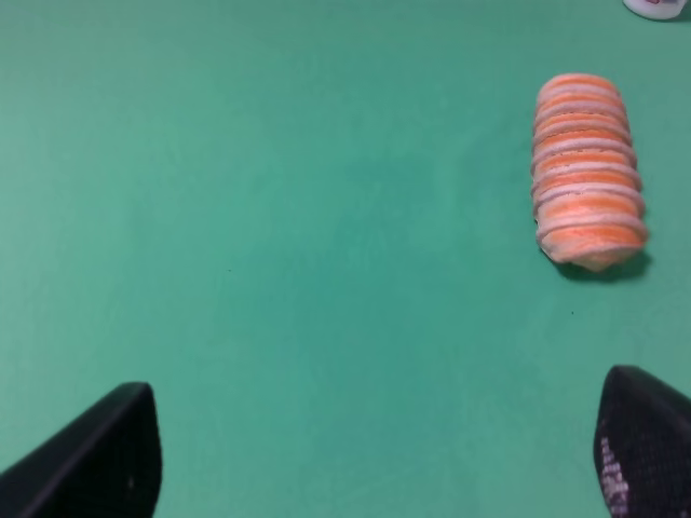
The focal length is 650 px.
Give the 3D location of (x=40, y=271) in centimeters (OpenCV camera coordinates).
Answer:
(-18.0, 1.0, 39.3)

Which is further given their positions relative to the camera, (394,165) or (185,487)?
(394,165)

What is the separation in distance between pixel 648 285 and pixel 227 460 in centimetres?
25.3

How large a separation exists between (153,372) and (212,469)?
0.210 ft

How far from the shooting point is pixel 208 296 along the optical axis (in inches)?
15.01

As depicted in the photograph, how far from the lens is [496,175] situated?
1.427 ft

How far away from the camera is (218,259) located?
39.7 centimetres

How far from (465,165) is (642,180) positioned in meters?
0.112

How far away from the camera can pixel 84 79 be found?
0.505m

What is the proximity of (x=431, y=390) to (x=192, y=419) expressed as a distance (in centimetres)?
12.4

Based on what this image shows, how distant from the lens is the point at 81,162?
449 mm

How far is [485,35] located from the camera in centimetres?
53.3

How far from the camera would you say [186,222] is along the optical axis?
415mm

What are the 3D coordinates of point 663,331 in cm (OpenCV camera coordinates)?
(17.5, 4.2, 36.3)

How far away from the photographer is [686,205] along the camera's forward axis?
0.414 m

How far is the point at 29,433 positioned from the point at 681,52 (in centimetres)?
51.6

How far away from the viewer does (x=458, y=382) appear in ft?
1.138

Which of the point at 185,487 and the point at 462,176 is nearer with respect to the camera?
the point at 185,487

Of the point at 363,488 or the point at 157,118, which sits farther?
the point at 157,118

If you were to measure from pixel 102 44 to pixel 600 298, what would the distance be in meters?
0.421

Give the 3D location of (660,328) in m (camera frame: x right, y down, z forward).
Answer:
(0.174, 0.041, 0.365)
